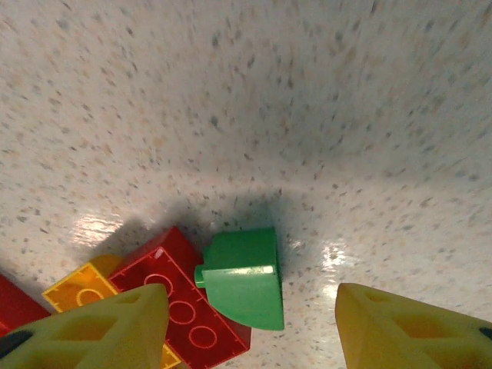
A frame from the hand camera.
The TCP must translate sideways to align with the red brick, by 31 mm to the left.
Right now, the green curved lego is 23 mm from the gripper tips.
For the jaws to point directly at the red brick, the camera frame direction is down.
